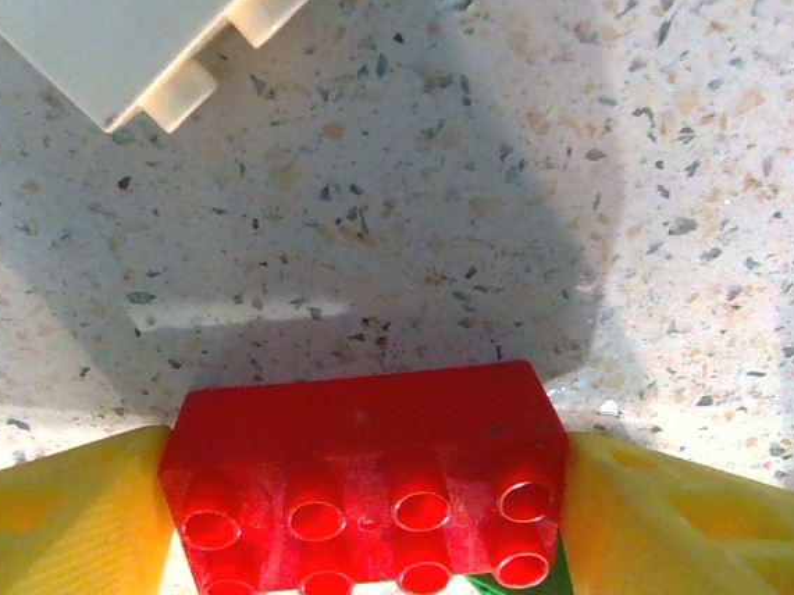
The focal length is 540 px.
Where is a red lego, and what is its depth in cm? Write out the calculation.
Position in the image: (415, 480)
Edges: (167, 499), (564, 472)
Size in the image = sqrt((564 - 167)^2 + (499 - 472)^2) = 398 px
Actual size ≈ 6.3 cm
Distance from the camera = focal length * actual size / size in the image = 540 * 6.3 / 398 = 8.5 cm
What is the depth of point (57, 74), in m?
0.06
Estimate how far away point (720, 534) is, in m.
0.07
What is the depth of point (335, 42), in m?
0.07
